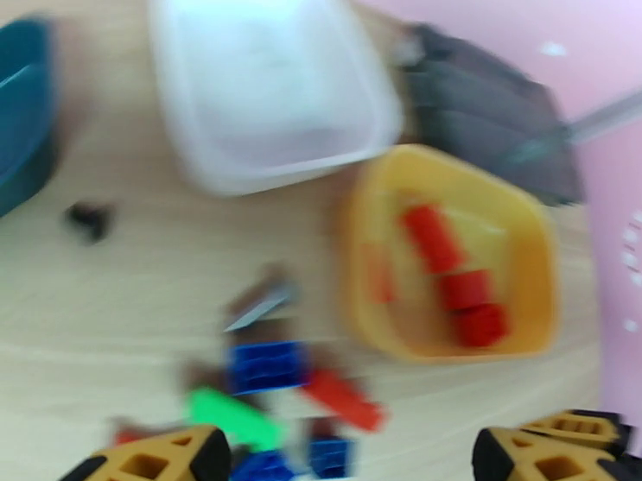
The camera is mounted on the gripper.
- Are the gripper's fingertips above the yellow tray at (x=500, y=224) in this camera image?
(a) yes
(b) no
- (b)
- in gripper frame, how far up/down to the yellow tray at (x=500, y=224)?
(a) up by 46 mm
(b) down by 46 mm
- (b)
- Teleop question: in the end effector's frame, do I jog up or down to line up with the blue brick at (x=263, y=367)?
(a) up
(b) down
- (b)
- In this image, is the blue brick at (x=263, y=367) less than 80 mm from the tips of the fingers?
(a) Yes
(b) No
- (b)
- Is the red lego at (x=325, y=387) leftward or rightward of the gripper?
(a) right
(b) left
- (b)
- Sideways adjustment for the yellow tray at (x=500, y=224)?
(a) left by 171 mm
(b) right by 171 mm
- (b)
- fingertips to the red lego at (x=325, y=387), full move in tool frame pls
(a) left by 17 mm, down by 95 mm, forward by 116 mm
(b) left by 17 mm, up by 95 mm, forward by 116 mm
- (a)
